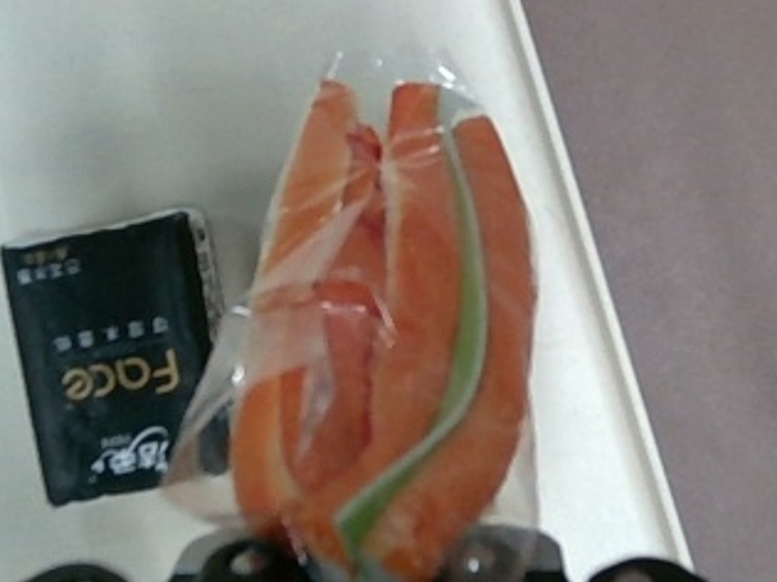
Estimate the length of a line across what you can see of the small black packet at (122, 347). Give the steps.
Actual span ≈ 7.1 cm
Edge pixels: (100, 230), (150, 489)
Span in pixels = sqrt((150 - 100)^2 + (489 - 230)^2) = 264 px
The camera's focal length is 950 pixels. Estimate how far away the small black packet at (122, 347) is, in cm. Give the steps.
Distance = focal length * actual span / span in pixels = 950 * 7.1 / 264 = 25.5 cm
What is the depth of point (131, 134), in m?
0.287
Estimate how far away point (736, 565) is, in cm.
28.0
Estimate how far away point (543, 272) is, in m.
0.282
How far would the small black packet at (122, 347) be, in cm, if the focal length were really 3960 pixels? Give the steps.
Distance = focal length * actual span / span in pixels = 3960 * 7.1 / 264 = 106.5 cm
